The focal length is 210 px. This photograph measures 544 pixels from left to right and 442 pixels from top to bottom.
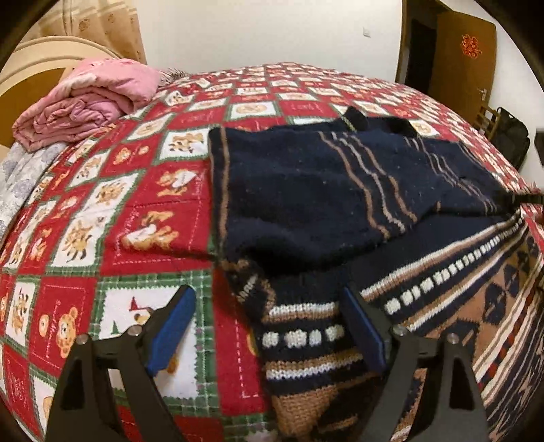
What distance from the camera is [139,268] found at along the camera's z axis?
12.8 centimetres

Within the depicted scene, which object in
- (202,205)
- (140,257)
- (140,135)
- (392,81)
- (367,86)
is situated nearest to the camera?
(140,257)

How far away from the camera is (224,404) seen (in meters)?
0.078

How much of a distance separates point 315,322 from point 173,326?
0.069m

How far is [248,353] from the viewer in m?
0.097

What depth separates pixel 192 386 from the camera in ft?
0.272

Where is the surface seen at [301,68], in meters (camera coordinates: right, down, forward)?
(0.182, -0.835, 0.810)

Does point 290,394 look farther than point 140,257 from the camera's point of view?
No

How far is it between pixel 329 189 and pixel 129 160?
0.269 metres

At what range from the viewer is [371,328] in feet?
0.236

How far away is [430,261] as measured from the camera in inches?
4.53

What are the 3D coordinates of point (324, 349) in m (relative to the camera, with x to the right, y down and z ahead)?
(0.028, 0.057, 0.087)

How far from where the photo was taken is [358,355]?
84 mm

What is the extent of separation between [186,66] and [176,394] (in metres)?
2.066

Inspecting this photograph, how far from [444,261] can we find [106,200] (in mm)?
330

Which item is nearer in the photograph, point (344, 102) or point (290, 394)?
point (290, 394)

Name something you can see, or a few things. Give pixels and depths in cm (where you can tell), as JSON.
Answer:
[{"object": "crumpled pink blanket", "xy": [88, 105]}, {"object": "red teddy-bear quilt", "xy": [112, 210], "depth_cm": 16.9}]

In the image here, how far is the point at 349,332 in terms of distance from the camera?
0.093m
